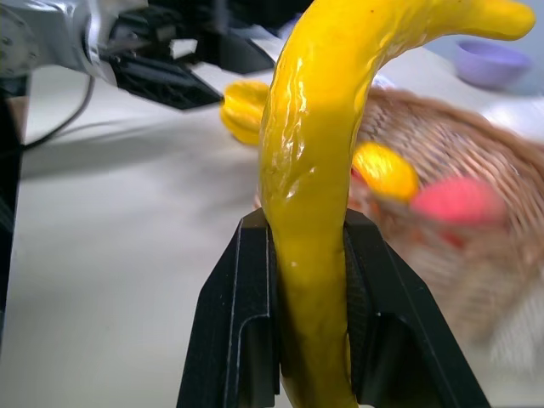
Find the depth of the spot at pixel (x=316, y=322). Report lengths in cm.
6.8 centimetres
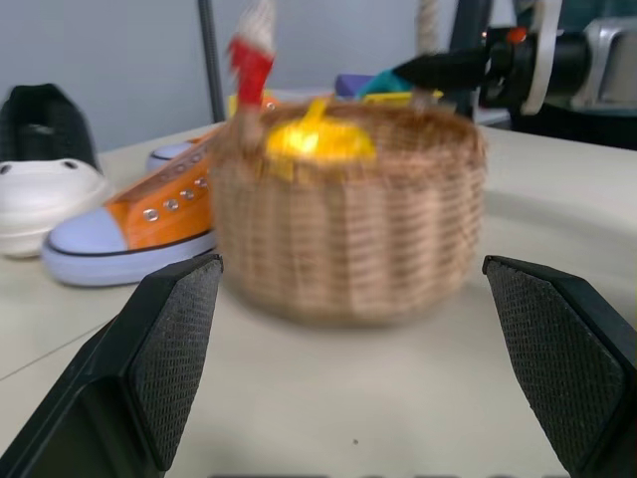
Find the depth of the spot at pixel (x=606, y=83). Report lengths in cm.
26.0 centimetres
